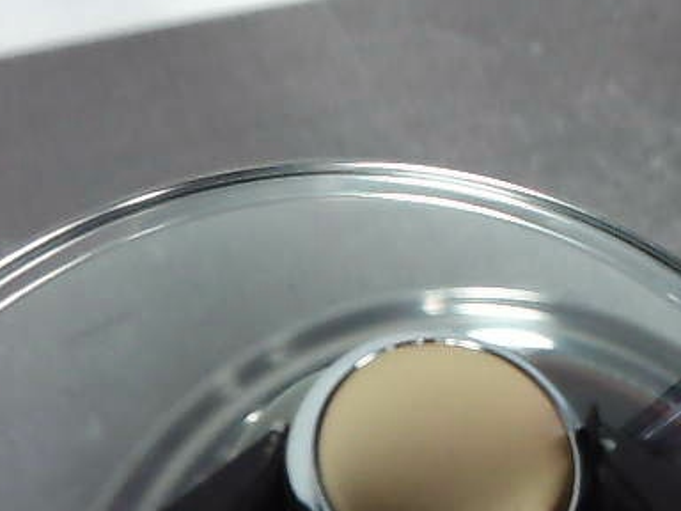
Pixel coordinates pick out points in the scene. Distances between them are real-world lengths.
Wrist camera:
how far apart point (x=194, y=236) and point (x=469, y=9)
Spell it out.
Fifty-three centimetres
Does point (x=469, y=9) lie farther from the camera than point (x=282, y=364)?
Yes
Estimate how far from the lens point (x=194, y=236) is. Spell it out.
Nineteen centimetres
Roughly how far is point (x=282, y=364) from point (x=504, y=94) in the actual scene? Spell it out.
Forty-five centimetres
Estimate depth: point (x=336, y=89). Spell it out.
Sixty centimetres
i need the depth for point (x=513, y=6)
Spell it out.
Sixty-seven centimetres
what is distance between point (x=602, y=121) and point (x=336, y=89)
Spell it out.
Nineteen centimetres
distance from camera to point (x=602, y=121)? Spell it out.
Fifty-six centimetres
